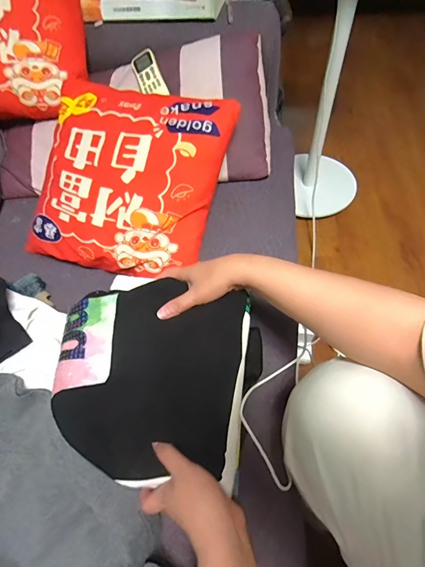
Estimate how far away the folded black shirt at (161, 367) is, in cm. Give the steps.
Edges: (149, 283), (149, 480)
Real span ≈ 25.4 cm
Apparent span = 480 - 283 = 197 px
Focal length ≈ 340 px
Distance from the camera = focal length · real span / apparent span = 340 · 25.4 / 197 = 43.8 cm
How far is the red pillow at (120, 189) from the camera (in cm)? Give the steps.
Edges: (152, 94), (112, 272)
Real span ≈ 34.5 cm
Apparent span = √((152 - 112)² + (272 - 94)²) = 182 px
Distance from the camera = focal length · real span / apparent span = 340 · 34.5 / 182 = 64.5 cm
